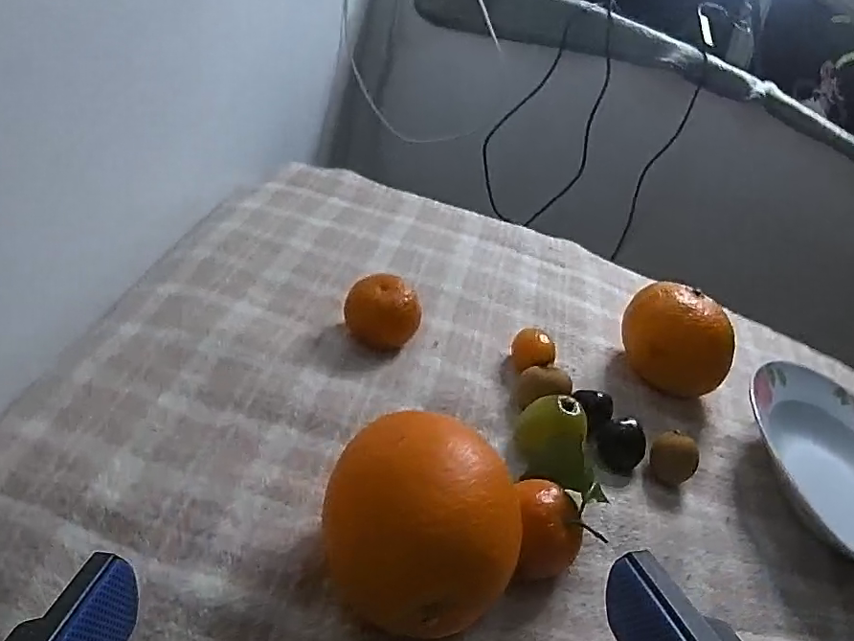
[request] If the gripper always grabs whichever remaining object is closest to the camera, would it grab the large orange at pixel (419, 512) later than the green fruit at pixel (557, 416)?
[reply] No.
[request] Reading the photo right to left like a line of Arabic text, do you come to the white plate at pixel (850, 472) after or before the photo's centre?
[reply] Before.
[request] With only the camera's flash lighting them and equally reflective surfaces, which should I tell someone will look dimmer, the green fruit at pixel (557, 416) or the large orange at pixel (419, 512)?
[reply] The green fruit.
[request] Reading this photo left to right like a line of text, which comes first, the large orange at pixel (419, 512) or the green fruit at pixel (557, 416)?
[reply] The large orange.
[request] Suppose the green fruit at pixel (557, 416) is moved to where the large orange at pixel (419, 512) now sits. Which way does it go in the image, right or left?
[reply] Left.
